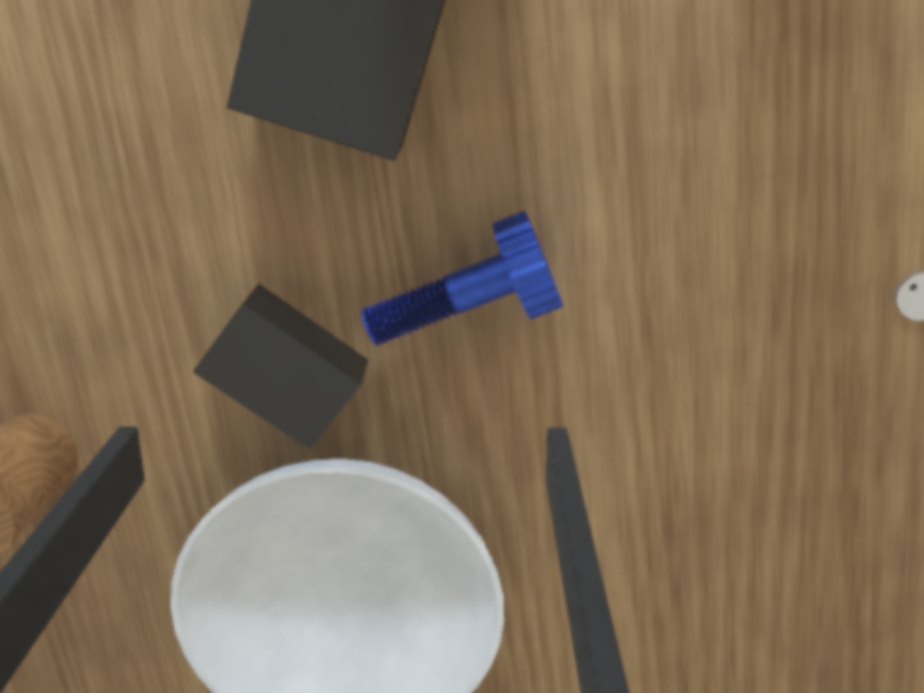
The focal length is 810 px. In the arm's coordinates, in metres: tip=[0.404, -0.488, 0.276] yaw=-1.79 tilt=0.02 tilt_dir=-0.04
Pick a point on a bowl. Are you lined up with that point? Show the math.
Bowl: pixel (337, 596)
Spot straight below the gripper: (428, 164)
Error right in the picture ~ -0.053 m
Error up in the picture ~ -0.240 m
Picture right, in the arm's axes = (cos(yaw), sin(yaw)) = (cos(-1.79), sin(-1.79)) = (-0.217, -0.976)
Picture up, in the arm's axes = (-sin(yaw), cos(yaw)) = (0.976, -0.217)
Move = error right * picture right + error up * picture up = -0.053 * (-0.217, -0.976) + (-0.240) * (0.976, -0.217) = (-0.223, 0.104) m
New position = tip + move = (0.404, -0.488) + (-0.223, 0.104) = (0.181, -0.384) m
Distance to move = sqrt((-0.223)**2 + 0.104**2) = 0.246 m
Lined up (within 0.02 m)? 0.246 >= 0.02, so no
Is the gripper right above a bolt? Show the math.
Bolt: pixel (474, 286)
Spot straight below the gripper: (428, 164)
Error right in the picture ~ 0.022 m
Error up in the picture ~ -0.049 m
Picture right, in the arm's axes = (cos(yaw), sin(yaw)) = (cos(-1.79), sin(-1.79)) = (-0.217, -0.976)
Picture up, in the arm's axes = (-sin(yaw), cos(yaw)) = (0.976, -0.217)
Move = error right * picture right + error up * picture up = 0.022 * (-0.217, -0.976) + (-0.049) * (0.976, -0.217) = (-0.053, -0.011) m
New position = tip + move = (0.404, -0.488) + (-0.053, -0.011) = (0.351, -0.499) m
Distance to move = sqrt((-0.053)**2 + (-0.011)**2) = 0.054 m
Lined up (within 0.02 m)? 0.054 >= 0.02, so no
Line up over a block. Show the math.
Block: pixel (282, 367)
Spot straight below the gripper: (428, 164)
Error right in the picture ~ -0.068 m
Error up in the picture ~ -0.091 m
Picture right, in the arm's axes = (cos(yaw), sin(yaw)) = (cos(-1.79), sin(-1.79)) = (-0.217, -0.976)
Picture up, in the arm's axes = (-sin(yaw), cos(yaw)) = (0.976, -0.217)
Move = error right * picture right + error up * picture up = -0.068 * (-0.217, -0.976) + (-0.091) * (0.976, -0.217) = (-0.074, 0.086) m
New position = tip + move = (0.404, -0.488) + (-0.074, 0.086) = (0.330, -0.402) m
Distance to move = sqrt((-0.074)**2 + 0.086**2) = 0.113 m
Lined up to begin with (within 0.02 m)? 0.113 >= 0.02, so no
